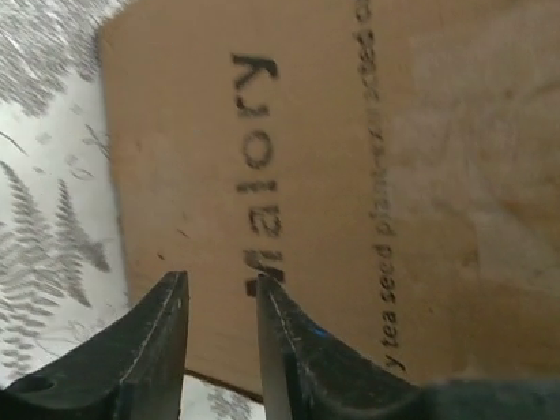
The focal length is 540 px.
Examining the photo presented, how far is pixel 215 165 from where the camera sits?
19.3 centimetres

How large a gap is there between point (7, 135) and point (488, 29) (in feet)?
0.633

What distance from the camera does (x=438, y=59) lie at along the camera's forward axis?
129 mm

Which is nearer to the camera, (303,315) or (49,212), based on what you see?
(303,315)

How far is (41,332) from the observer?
0.757 ft

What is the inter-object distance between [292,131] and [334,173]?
0.020m

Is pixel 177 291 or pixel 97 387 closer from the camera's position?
pixel 97 387

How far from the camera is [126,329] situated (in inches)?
3.85

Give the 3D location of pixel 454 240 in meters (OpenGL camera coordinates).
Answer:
(0.042, -0.007, -0.133)

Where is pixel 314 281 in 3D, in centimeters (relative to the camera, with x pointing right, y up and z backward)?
(1.0, -2.2, -16.6)

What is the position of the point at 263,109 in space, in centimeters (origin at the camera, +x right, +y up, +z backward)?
(-0.6, 3.2, -17.1)

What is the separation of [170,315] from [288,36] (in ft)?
0.304

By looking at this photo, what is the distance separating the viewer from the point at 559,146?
0.373 ft

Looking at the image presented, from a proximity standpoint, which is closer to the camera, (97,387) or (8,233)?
(97,387)

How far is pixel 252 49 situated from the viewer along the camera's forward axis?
0.171 m

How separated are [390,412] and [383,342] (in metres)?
0.113

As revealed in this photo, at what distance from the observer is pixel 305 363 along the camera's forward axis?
8.5 cm

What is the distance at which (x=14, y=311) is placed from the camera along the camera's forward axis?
0.731ft

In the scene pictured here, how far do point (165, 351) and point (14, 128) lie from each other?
0.558ft

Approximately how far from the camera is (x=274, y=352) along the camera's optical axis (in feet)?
0.324

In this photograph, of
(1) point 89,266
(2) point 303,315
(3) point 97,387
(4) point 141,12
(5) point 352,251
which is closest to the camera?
(3) point 97,387

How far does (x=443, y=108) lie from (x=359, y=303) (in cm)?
5.9

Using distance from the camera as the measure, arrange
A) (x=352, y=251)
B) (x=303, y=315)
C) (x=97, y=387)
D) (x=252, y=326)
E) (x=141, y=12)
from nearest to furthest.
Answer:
(x=97, y=387), (x=303, y=315), (x=352, y=251), (x=252, y=326), (x=141, y=12)
